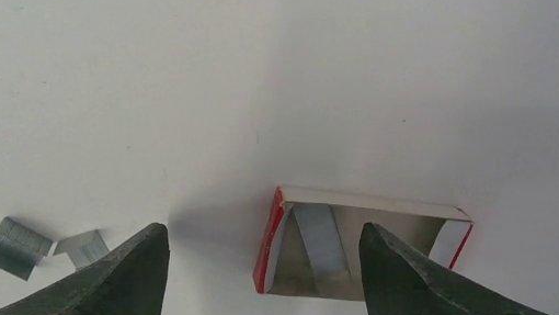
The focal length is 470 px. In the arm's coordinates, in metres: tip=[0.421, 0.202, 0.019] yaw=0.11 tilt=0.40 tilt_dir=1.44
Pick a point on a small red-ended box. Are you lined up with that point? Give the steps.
Small red-ended box: at (308, 266)
Where the gripper would land: (261, 218)
Error right in the picture: about 0.018 m
Error up in the picture: about -0.022 m
Picture right, in the arm's axes = (cos(yaw), sin(yaw)) = (cos(0.11), sin(0.11)) = (0.994, 0.110)
Picture up, in the arm's axes = (-sin(yaw), cos(yaw)) = (-0.110, 0.994)
Move = error right * picture right + error up * picture up = 0.018 * (0.994, 0.110) + (-0.022) * (-0.110, 0.994) = (0.020, -0.020) m
Target = tip + move = (0.421, 0.202) + (0.020, -0.020) = (0.441, 0.182) m
Length of the move = sqrt(0.020^2 + (-0.020)^2) = 0.028 m
Lined up (within 0.02 m)? 0.028 >= 0.02, so no
